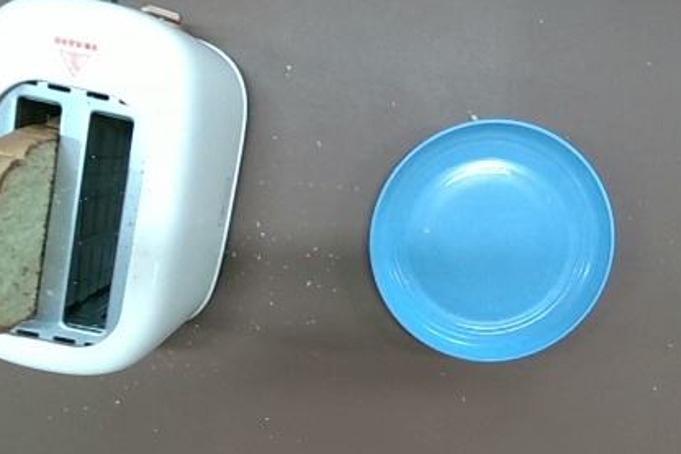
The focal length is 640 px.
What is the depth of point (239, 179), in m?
0.52
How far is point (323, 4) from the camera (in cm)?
50.2
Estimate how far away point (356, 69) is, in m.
0.51
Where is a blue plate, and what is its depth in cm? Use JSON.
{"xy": [493, 240], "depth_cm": 53.1}
